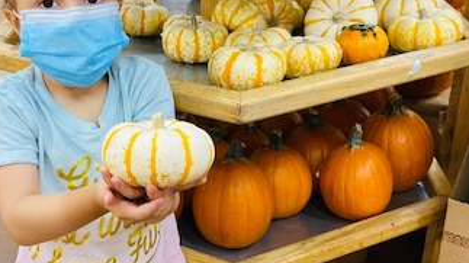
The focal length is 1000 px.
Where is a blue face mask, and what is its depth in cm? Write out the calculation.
Position in the image: (73, 41)
Opposite edges: (21, 42), (128, 41)
Size in the image = sqrt((128 - 21)^2 + (42 - 41)^2) = 107 px
Actual size: about 12.4 cm
Depth = focal length * actual size / size in the image = 1000 * 12.4 / 107 = 115.9 cm
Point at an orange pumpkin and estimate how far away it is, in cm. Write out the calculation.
Position in the image: (234, 202)
Opposite edges: (227, 247), (241, 146)
Size in the image = sqrt((241 - 227)^2 + (247 - 146)^2) = 102 px
Actual size: about 15.8 cm
Depth = focal length * actual size / size in the image = 1000 * 15.8 / 102 = 154.9 cm
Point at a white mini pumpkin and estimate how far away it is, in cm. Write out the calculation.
Position in the image: (158, 151)
Opposite edges: (102, 151), (214, 153)
Size in the image = sqrt((214 - 102)^2 + (153 - 151)^2) = 112 px
Actual size: about 11.7 cm
Depth = focal length * actual size / size in the image = 1000 * 11.7 / 112 = 104.5 cm
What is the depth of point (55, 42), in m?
1.136
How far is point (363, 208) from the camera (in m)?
1.581
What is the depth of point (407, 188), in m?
1.700
